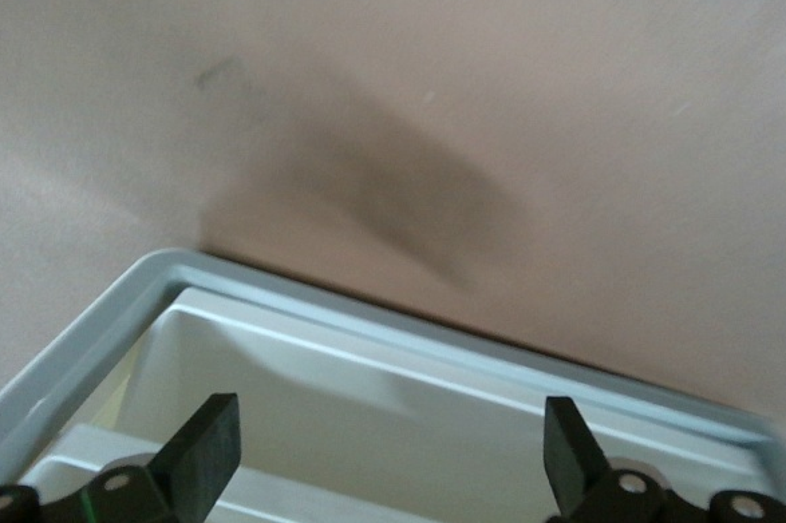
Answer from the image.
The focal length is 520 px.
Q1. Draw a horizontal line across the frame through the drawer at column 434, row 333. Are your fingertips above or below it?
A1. In the frame, the fingertips are below the drawer at column 434, row 333.

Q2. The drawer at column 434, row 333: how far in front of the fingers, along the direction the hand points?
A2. Roughly 54 mm ahead of the tips.

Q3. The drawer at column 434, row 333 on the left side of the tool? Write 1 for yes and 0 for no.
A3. 0

